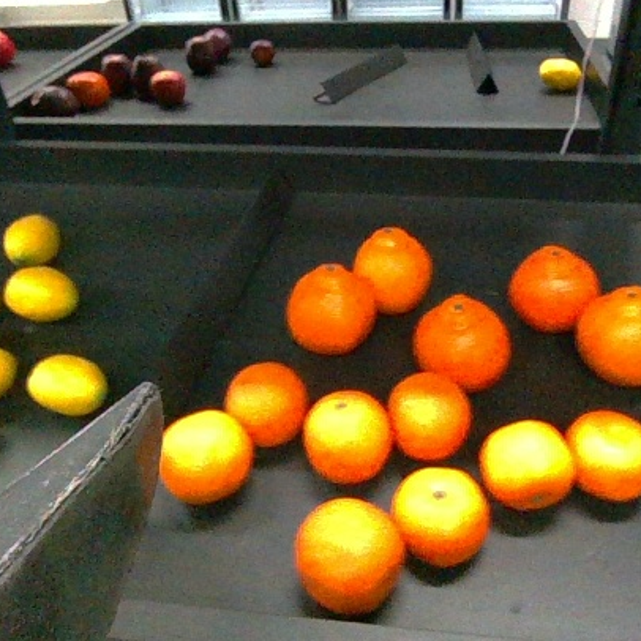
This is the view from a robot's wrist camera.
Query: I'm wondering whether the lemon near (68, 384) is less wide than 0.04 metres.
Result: no
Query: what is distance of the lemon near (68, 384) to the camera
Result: ~0.588 metres
